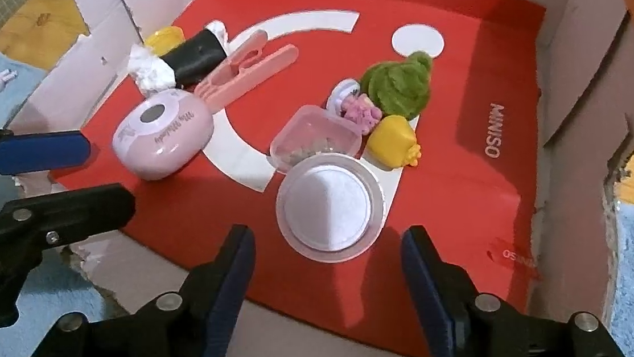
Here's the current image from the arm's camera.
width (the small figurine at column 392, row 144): 23mm
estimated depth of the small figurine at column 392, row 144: 146mm
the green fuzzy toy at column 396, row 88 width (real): 28mm
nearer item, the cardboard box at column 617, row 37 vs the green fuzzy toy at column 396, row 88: The cardboard box
